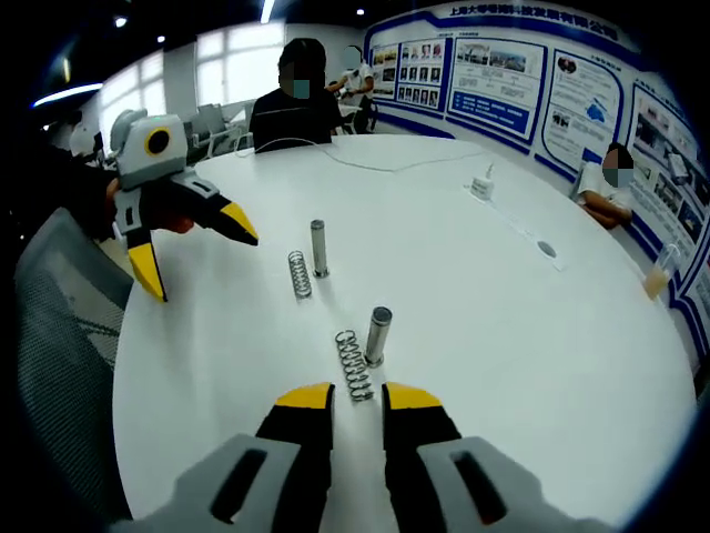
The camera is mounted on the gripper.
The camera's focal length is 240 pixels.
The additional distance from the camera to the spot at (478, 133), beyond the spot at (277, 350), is 174 cm.
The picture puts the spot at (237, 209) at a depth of 18 cm.
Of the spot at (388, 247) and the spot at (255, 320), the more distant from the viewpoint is the spot at (388, 247).
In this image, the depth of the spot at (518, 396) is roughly 14 cm.
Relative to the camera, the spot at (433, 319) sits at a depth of 19 cm.
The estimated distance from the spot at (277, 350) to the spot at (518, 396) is 20 cm.
